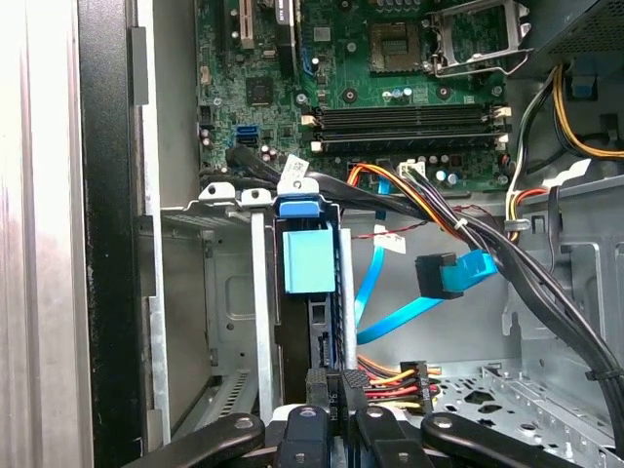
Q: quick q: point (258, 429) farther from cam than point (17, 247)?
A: no
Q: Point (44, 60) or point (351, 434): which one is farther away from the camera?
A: point (44, 60)
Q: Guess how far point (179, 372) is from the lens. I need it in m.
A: about 0.228 metres
